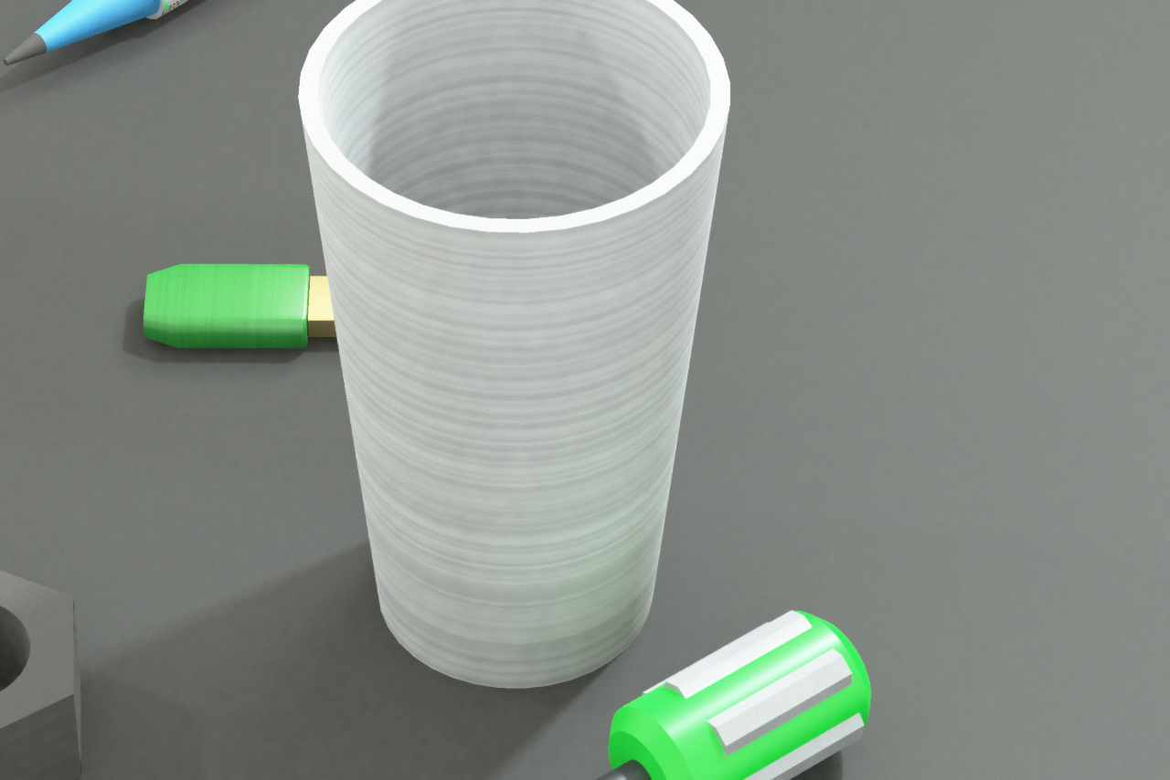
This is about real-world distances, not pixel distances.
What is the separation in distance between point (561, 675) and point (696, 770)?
0.154 ft

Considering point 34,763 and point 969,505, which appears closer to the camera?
point 34,763

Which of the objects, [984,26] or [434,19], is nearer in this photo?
[434,19]

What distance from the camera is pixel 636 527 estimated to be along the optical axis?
0.816 m

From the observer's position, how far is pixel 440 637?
0.828 m

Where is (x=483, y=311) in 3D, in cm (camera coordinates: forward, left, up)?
(76.3, 1.6, 1.2)

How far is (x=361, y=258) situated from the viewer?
30.23 inches

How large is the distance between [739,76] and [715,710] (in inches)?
7.51

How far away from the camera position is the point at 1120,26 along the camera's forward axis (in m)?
0.963

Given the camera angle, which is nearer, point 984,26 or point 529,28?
point 529,28

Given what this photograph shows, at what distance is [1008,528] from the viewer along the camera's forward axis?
2.827 ft

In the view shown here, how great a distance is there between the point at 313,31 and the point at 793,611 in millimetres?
201

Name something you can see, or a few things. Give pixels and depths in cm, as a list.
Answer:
- USB stick (237, 306): 89.1 cm

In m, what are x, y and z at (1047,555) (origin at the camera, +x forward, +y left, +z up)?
(0.857, -0.080, -0.029)

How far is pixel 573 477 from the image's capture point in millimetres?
794

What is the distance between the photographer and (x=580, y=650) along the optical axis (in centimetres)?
83.0

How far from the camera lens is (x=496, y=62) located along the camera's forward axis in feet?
2.647

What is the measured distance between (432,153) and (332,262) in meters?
0.041
